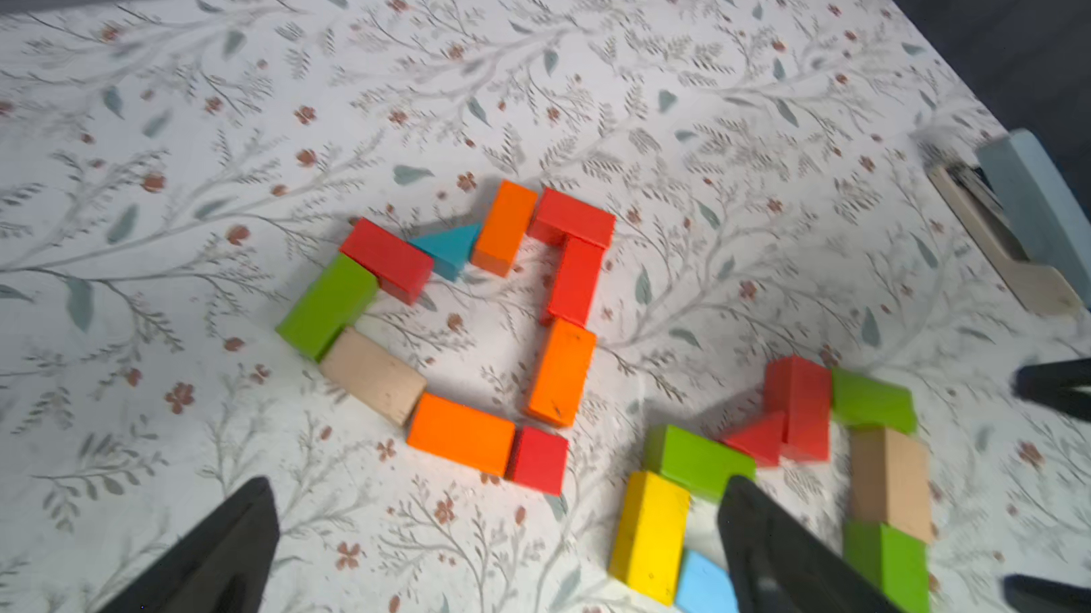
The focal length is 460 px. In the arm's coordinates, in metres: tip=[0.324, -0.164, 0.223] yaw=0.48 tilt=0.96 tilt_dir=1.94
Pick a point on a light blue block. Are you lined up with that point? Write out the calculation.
Light blue block: pixel (705, 591)
Where the gripper would land if it went straight down: (443, 495)
Error right in the image ≈ 0.147 m
Error up in the image ≈ -0.045 m
Image right, in the arm's axes = (cos(yaw), sin(yaw)) = (cos(0.48), sin(0.48)) = (0.887, 0.462)
Image up, in the arm's axes = (-sin(yaw), cos(yaw)) = (-0.462, 0.887)
Move = error right · image right + error up · image up = 0.147 · (0.887, 0.462) + (-0.045) · (-0.462, 0.887) = (0.151, 0.028) m
New position = tip + move = (0.324, -0.164) + (0.151, 0.028) = (0.475, -0.136) m
Length of the move = √(0.151² + 0.028²) = 0.154 m
Lined up (within 0.02 m)? 0.154 ≥ 0.02, so no
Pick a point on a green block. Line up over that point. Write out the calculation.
Green block: pixel (336, 299)
Where the gripper would land if it went straight down: (443, 495)
Error right in the image ≈ -0.073 m
Error up in the image ≈ 0.104 m
Image right, in the arm's axes = (cos(yaw), sin(yaw)) = (cos(0.48), sin(0.48)) = (0.887, 0.462)
Image up, in the arm's axes = (-sin(yaw), cos(yaw)) = (-0.462, 0.887)
Move = error right · image right + error up · image up = -0.073 · (0.887, 0.462) + 0.104 · (-0.462, 0.887) = (-0.113, 0.059) m
New position = tip + move = (0.324, -0.164) + (-0.113, 0.059) = (0.211, -0.105) m
Length of the move = √((-0.113)² + 0.059²) = 0.127 m
Lined up before the move (within 0.02 m)? 0.127 ≥ 0.02, so no
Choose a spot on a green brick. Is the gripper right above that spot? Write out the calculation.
Green brick: pixel (871, 403)
Where the gripper would land if it went straight down: (443, 495)
Error right in the image ≈ 0.292 m
Error up in the image ≈ 0.052 m
Image right, in the arm's axes = (cos(yaw), sin(yaw)) = (cos(0.48), sin(0.48)) = (0.887, 0.462)
Image up, in the arm's axes = (-sin(yaw), cos(yaw)) = (-0.462, 0.887)
Move = error right · image right + error up · image up = 0.292 · (0.887, 0.462) + 0.052 · (-0.462, 0.887) = (0.235, 0.181) m
New position = tip + move = (0.324, -0.164) + (0.235, 0.181) = (0.559, 0.017) m
Length of the move = √(0.235² + 0.181²) = 0.297 m
Lined up (within 0.02 m)? 0.297 ≥ 0.02, so no
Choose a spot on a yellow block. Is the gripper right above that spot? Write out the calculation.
Yellow block: pixel (646, 547)
Where the gripper would land if it went straight down: (443, 495)
Error right in the image ≈ 0.116 m
Error up in the image ≈ -0.024 m
Image right, in the arm's axes = (cos(yaw), sin(yaw)) = (cos(0.48), sin(0.48)) = (0.887, 0.462)
Image up, in the arm's axes = (-sin(yaw), cos(yaw)) = (-0.462, 0.887)
Move = error right · image right + error up · image up = 0.116 · (0.887, 0.462) + (-0.024) · (-0.462, 0.887) = (0.114, 0.032) m
New position = tip + move = (0.324, -0.164) + (0.114, 0.032) = (0.438, -0.132) m
Length of the move = √(0.114² + 0.032²) = 0.118 m
Lined up (within 0.02 m)? 0.118 ≥ 0.02, so no
